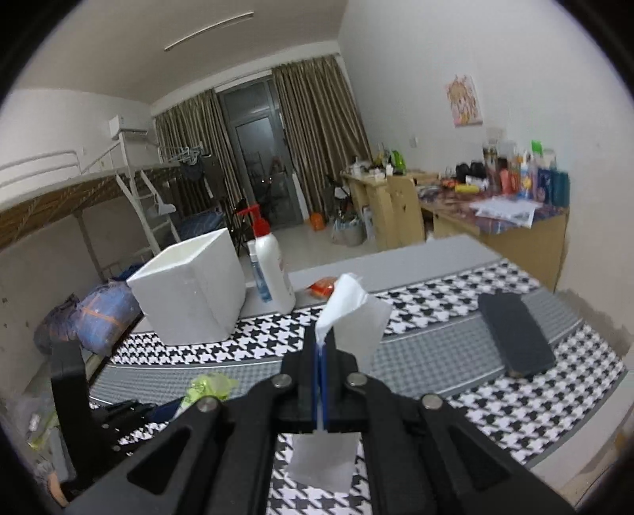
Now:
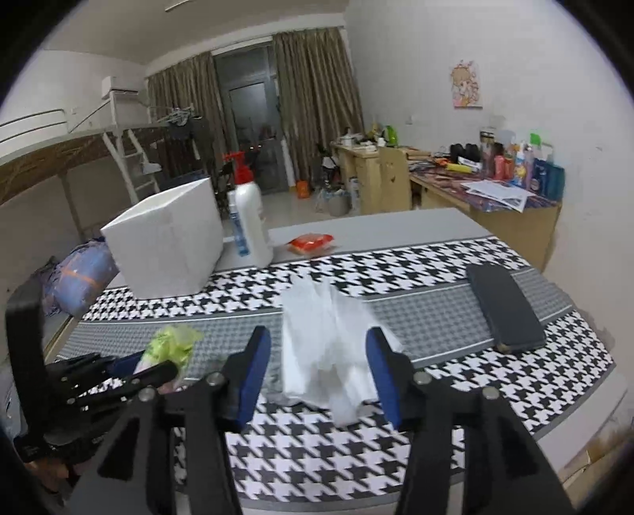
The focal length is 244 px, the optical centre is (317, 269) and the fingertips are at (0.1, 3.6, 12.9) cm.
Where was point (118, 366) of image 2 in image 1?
[158, 413]
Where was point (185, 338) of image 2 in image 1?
[221, 387]
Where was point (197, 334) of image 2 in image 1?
[231, 381]
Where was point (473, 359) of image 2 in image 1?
[485, 388]
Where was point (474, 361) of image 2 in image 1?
[486, 390]
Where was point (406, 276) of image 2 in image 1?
[422, 314]
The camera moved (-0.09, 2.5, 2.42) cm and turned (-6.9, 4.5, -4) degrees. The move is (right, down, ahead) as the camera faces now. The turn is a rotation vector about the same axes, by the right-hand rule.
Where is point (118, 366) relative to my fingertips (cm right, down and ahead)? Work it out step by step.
Same point in image 1: (158, 413)
Lens distortion: too large to triangulate
Depth by eye ≈ 14.9 cm
Right of the camera ≈ -17.7 cm
Down from the camera ≈ 8.6 cm
From the fingertips = (right, down, depth) - fingertips = (-17.7, 8.6, 14.9) - (0.1, 3.6, 12.9) = (-17.8, 5.0, 2.0) cm
Between the fingers? no
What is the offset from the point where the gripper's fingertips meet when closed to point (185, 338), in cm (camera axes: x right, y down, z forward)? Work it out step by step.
Same point in image 1: (221, 387)
Lens distortion: too large to triangulate
Depth by eye ≈ 19.5 cm
Right of the camera ≈ -12.2 cm
Down from the camera ≈ 6.3 cm
From the fingertips = (right, down, depth) - fingertips = (-12.2, 6.3, 19.5) - (0.1, 3.6, 12.9) = (-12.3, 2.7, 6.6) cm
Between the fingers? no
